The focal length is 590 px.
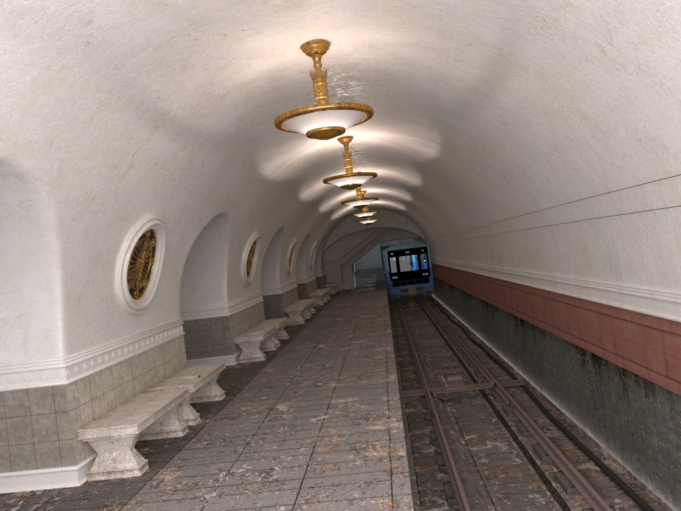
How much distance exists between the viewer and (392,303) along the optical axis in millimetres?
32366

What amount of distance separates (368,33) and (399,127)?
413 cm

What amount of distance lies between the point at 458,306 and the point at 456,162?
11.9 m

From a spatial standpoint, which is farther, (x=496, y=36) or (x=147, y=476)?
(x=147, y=476)

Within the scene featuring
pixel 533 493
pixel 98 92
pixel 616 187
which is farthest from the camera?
pixel 533 493

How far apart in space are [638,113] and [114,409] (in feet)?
19.1

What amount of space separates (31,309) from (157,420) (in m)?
2.11

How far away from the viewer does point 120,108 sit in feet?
16.9

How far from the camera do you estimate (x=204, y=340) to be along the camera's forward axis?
459 inches

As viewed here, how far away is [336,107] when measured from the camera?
5.45 metres

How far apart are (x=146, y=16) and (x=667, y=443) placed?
604 cm

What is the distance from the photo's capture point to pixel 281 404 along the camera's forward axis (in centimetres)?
790

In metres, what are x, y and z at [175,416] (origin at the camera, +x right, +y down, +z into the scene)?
(-1.96, 1.90, 6.98)

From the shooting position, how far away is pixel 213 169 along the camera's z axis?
8.27 meters

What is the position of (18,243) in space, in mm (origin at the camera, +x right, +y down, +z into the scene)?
(-2918, -105, 5340)

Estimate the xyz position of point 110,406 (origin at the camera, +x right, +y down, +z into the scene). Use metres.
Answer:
(-2.50, 1.64, 6.43)

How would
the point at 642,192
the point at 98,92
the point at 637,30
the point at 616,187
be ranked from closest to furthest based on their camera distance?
the point at 637,30 → the point at 98,92 → the point at 642,192 → the point at 616,187

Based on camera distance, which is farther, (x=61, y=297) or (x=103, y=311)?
(x=103, y=311)

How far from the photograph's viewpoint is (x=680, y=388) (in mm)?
5181

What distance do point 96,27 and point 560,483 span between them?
6423 millimetres

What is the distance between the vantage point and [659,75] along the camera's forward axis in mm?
3883

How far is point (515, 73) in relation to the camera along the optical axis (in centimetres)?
550

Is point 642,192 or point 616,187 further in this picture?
point 616,187
